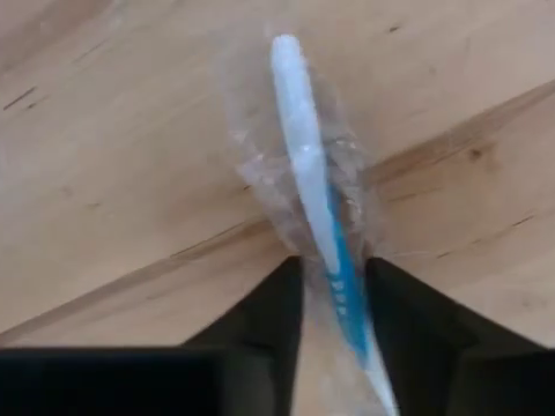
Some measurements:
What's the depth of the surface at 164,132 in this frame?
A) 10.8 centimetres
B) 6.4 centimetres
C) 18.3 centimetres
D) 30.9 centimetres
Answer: A) 10.8 centimetres
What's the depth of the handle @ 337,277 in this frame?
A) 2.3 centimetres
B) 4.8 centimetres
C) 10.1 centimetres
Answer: C) 10.1 centimetres
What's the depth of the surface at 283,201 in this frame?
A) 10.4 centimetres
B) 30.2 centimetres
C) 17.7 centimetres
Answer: A) 10.4 centimetres
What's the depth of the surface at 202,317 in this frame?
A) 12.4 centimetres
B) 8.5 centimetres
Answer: A) 12.4 centimetres
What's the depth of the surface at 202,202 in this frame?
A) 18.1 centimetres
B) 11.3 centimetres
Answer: B) 11.3 centimetres
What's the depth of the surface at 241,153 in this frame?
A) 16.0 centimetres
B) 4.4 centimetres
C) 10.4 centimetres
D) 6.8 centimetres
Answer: C) 10.4 centimetres
